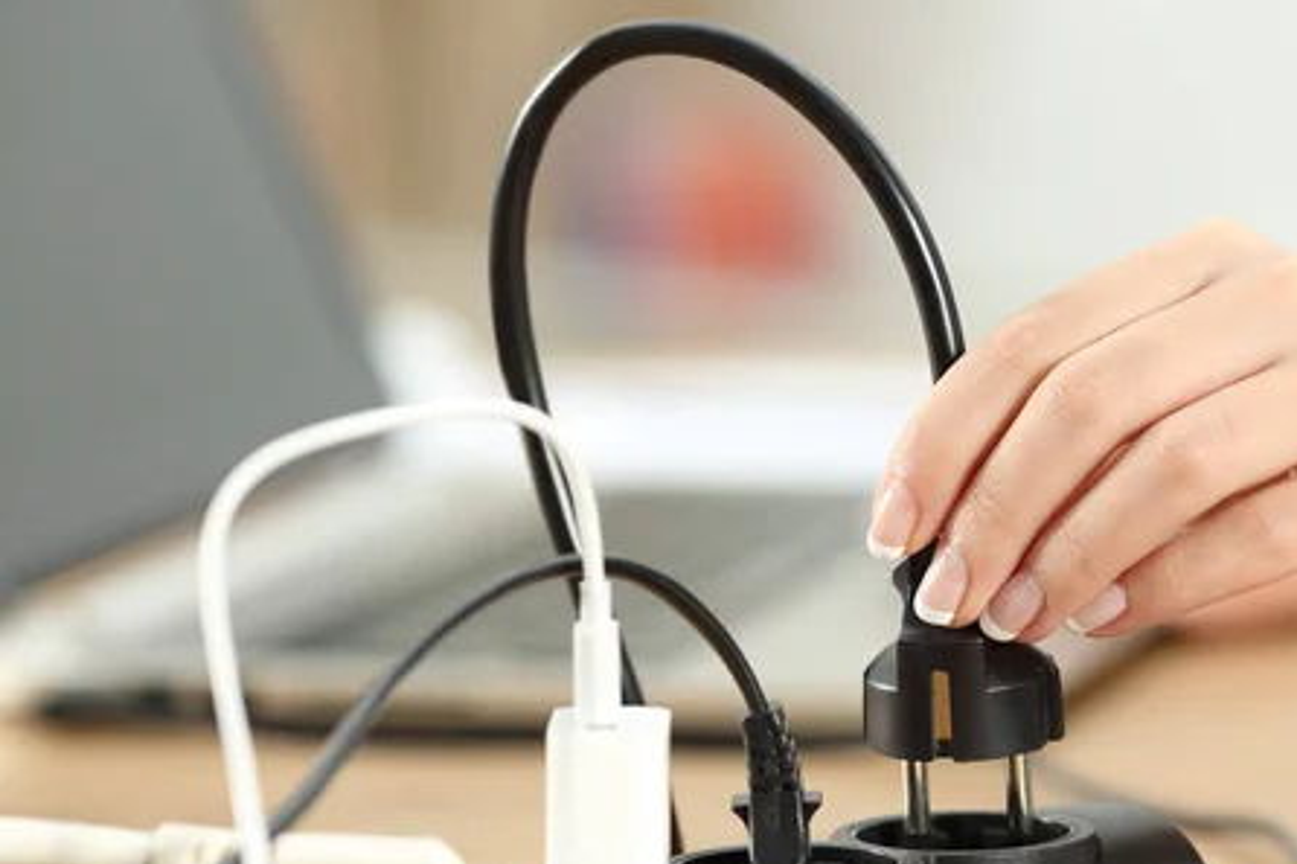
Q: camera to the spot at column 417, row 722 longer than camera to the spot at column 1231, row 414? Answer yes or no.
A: Yes.
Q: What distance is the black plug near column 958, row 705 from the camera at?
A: 0.804 m.
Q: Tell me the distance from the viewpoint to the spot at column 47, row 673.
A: 1.167 m.
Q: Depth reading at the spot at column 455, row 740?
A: 1.138 m.
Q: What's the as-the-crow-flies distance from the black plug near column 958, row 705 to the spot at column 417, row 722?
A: 0.366 m.
